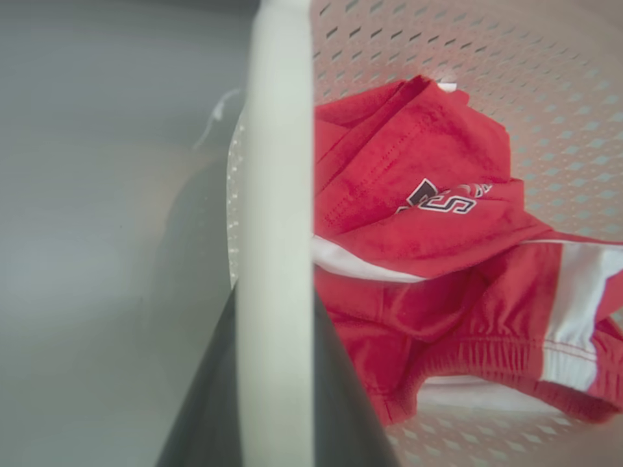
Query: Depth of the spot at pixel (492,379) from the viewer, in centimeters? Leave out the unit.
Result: 16.0
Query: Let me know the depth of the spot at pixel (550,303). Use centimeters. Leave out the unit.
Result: 15.7
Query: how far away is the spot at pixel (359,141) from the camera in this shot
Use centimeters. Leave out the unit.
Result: 19.0
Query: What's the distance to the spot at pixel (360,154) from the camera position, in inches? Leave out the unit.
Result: 7.2
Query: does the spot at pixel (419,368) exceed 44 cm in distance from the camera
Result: nope
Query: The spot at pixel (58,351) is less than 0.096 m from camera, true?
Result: nope
